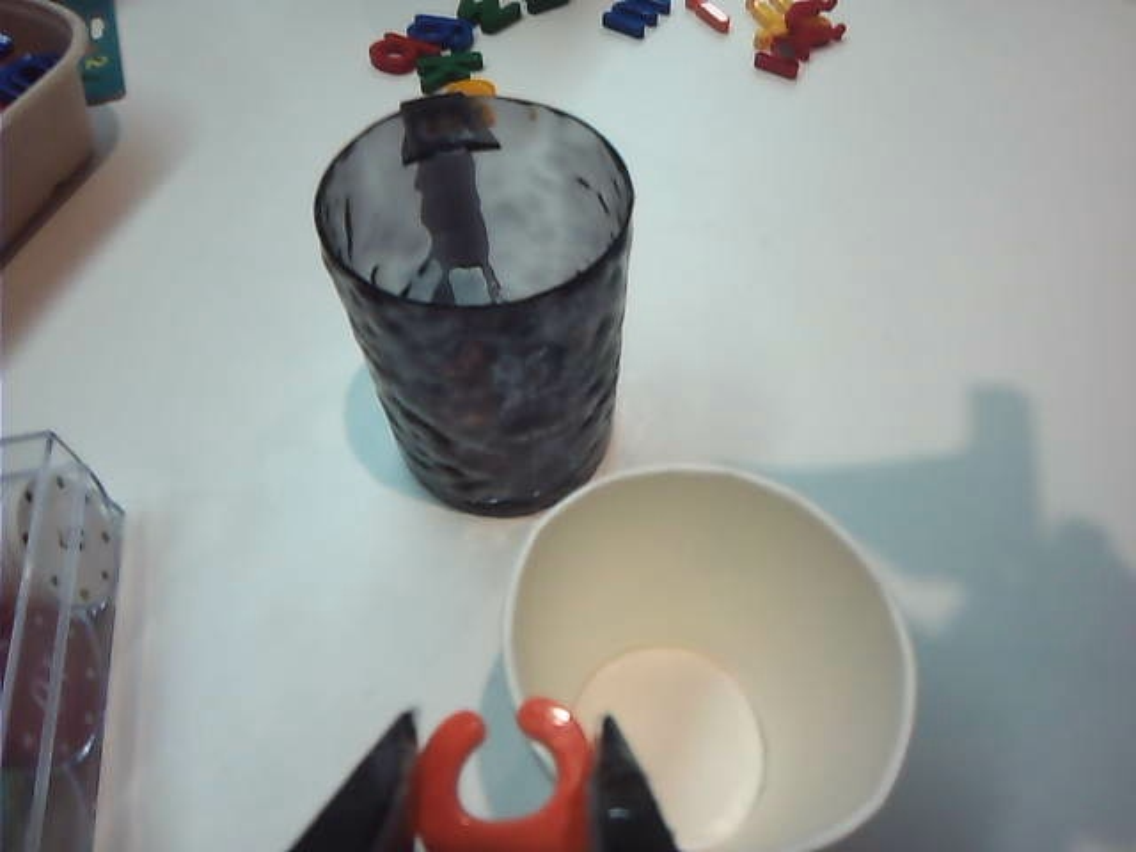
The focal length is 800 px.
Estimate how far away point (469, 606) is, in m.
0.239
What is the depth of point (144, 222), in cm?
32.8
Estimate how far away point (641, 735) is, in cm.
21.1
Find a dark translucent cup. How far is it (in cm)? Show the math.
Pixel: (474, 213)
Edge pixels: (449, 504), (483, 98)
Span in pixels = √((483 - 449)² + (504 - 98)²) = 407 px
Real span ≈ 11.8 cm
Distance from the camera = focal length · real span / span in pixels = 800 · 11.8 / 407 = 23.2 cm
